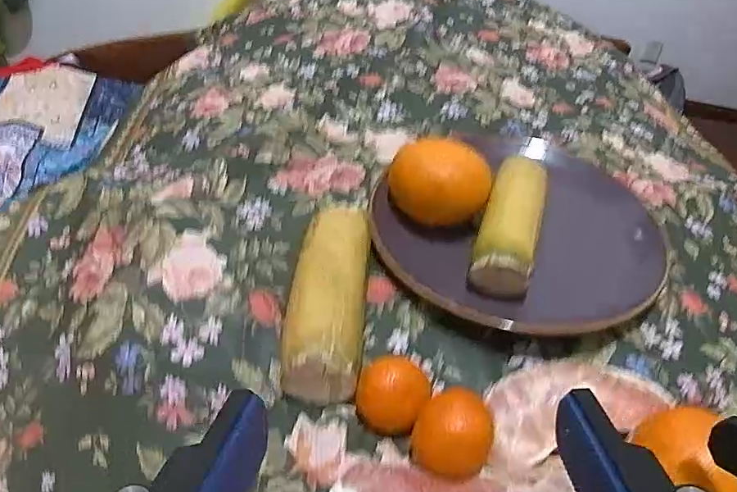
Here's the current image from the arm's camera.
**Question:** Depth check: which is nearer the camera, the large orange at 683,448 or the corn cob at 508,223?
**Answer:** The large orange is the nearer one.

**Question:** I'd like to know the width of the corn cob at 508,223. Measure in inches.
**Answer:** Looks like 1.3 inches.

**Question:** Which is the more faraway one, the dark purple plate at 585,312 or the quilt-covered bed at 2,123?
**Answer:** The quilt-covered bed, by depth.

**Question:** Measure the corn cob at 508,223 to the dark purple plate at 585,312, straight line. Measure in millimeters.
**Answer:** Looks like 66 millimeters.

